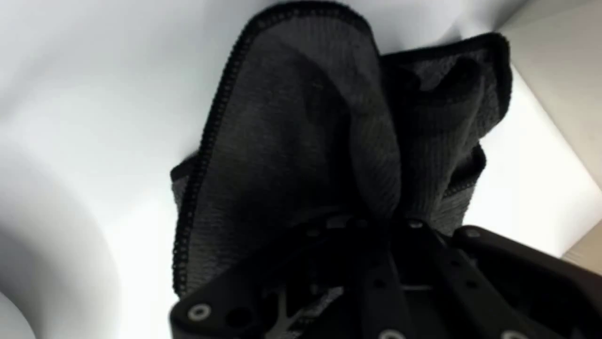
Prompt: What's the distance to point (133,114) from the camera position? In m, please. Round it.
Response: 0.16 m

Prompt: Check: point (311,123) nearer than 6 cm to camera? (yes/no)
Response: no

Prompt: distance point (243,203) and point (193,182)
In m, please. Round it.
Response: 0.02 m

